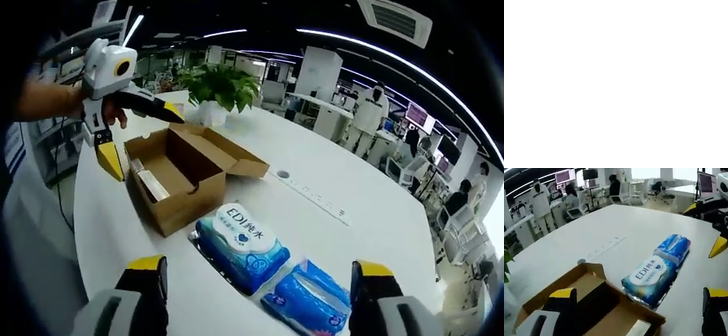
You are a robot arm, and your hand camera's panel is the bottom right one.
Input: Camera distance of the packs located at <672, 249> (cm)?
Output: 33 cm
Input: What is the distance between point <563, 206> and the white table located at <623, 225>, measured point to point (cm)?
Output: 253 cm
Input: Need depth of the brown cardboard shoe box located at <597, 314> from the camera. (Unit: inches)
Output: 10 in
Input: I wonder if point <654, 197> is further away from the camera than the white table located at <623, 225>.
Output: yes
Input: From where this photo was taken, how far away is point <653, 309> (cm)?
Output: 25 cm
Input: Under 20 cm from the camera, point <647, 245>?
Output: no
